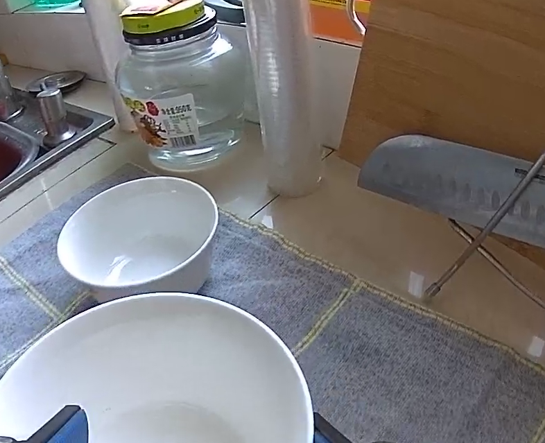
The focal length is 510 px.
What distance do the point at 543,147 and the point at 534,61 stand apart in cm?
4.7

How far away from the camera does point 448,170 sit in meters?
0.297

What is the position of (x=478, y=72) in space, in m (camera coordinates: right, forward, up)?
(0.121, 0.276, 0.089)

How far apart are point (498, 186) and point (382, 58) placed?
0.109m

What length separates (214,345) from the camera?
150 mm

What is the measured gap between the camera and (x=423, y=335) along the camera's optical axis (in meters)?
0.300

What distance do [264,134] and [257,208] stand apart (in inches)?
2.34

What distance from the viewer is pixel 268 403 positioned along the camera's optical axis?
0.135 meters

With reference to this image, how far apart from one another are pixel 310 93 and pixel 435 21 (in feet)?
0.376

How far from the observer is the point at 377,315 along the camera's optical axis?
311 millimetres

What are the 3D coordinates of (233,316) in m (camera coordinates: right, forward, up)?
(-0.011, 0.148, -0.027)

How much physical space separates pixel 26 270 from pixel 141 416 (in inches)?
10.92

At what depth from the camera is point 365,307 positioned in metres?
0.316

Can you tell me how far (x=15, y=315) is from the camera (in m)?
0.339

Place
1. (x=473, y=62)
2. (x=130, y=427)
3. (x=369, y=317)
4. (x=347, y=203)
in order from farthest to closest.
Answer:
(x=347, y=203) → (x=369, y=317) → (x=473, y=62) → (x=130, y=427)

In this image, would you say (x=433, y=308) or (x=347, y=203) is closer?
(x=433, y=308)

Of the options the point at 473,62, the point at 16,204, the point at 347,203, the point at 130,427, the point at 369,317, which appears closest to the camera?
the point at 130,427

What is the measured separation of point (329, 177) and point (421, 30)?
0.171 metres

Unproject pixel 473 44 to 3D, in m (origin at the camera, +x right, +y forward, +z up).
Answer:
(0.119, 0.274, 0.105)

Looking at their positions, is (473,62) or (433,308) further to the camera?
(433,308)

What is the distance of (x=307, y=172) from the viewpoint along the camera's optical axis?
1.341 ft

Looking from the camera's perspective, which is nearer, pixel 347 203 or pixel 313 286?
pixel 313 286

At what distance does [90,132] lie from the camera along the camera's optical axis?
0.535m
